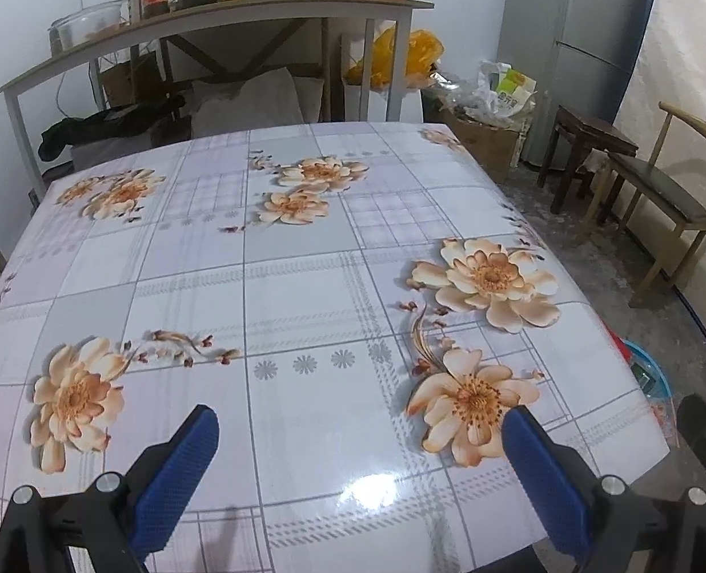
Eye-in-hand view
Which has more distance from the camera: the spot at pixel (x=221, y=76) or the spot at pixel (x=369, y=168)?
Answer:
The spot at pixel (x=221, y=76)
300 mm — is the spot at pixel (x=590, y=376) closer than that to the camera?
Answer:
Yes
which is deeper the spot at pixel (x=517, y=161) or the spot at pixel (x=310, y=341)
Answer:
The spot at pixel (x=517, y=161)
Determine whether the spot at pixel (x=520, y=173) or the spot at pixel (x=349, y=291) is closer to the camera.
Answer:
The spot at pixel (x=349, y=291)
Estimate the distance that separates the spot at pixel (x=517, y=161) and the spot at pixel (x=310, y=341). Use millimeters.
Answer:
Approximately 1834 mm
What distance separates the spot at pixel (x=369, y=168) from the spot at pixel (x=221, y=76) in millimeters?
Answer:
Approximately 1493 mm
